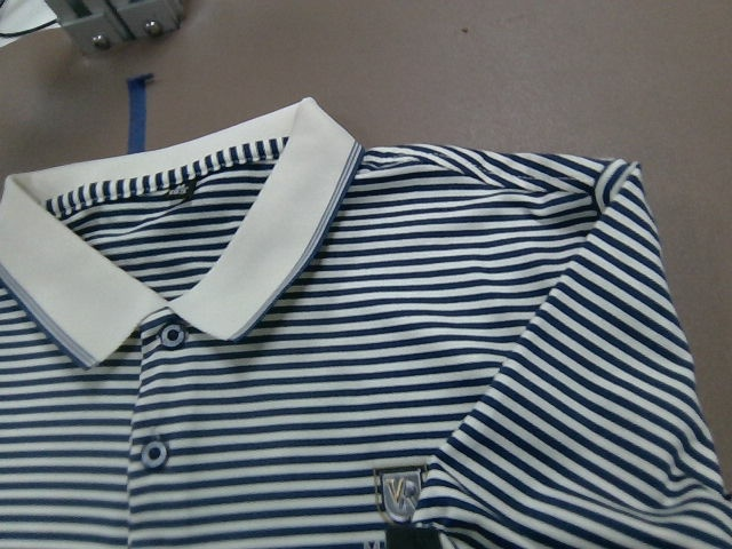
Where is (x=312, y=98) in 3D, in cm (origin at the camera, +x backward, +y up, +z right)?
(-28.1, 9.2, -2.9)

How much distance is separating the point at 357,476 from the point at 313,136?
0.153m

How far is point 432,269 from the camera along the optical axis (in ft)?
0.753

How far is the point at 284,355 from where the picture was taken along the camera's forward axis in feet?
0.739

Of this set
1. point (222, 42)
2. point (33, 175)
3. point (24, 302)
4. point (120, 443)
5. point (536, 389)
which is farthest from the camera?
point (222, 42)

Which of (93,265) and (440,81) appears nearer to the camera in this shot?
(93,265)

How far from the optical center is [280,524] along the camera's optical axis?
19.9 centimetres

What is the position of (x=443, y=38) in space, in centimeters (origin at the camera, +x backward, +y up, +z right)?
(-28.2, 12.5, 4.0)

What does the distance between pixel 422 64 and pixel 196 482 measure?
8.88 inches

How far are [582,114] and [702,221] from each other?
0.072 meters

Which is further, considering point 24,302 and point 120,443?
point 24,302

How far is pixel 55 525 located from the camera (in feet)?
0.698

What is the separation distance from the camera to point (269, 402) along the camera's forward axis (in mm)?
218

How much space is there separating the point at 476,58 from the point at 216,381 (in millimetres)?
204

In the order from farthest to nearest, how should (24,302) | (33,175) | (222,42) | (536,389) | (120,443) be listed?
(222,42) > (33,175) > (24,302) > (120,443) > (536,389)

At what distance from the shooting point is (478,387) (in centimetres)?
20.6

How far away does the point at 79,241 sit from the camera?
0.254 meters

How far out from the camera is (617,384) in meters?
0.188

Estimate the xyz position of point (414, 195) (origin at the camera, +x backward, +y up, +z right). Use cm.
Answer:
(-24.5, 3.6, 2.2)

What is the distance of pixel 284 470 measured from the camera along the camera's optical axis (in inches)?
8.13

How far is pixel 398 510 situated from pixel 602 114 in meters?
0.198

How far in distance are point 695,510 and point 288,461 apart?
14.1 cm

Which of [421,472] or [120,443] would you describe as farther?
[120,443]
